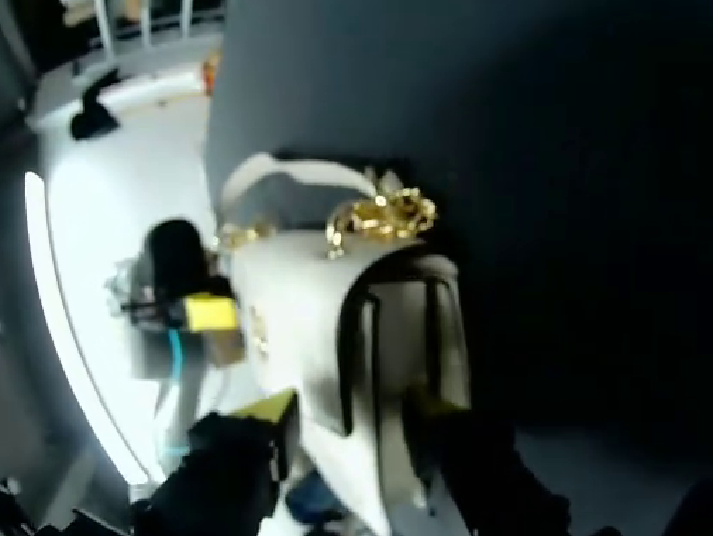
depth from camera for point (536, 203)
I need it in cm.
6.5 cm
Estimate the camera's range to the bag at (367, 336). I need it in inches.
3.4 in
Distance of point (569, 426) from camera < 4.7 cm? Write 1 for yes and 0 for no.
0
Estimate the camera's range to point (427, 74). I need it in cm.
7.9 cm
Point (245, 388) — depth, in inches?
94.4 in
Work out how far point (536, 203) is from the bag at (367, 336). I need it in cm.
6.0 cm
